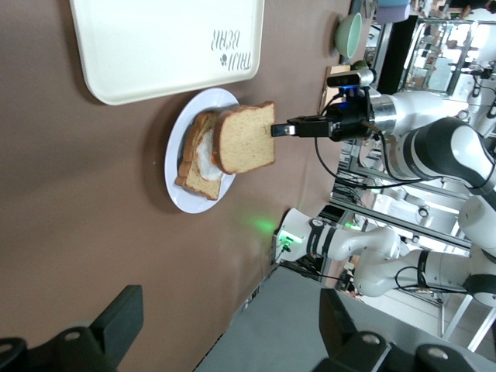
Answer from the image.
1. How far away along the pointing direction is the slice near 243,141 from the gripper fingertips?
37.0 cm.
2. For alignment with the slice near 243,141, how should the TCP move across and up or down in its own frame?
Left: 0.2 cm / up: 11.3 cm.
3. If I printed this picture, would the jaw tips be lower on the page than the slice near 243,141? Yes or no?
Yes.
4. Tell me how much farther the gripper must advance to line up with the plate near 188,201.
34.9 cm.
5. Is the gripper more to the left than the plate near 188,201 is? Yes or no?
No.
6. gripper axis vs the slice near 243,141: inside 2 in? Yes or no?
No.
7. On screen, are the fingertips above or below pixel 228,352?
Above.
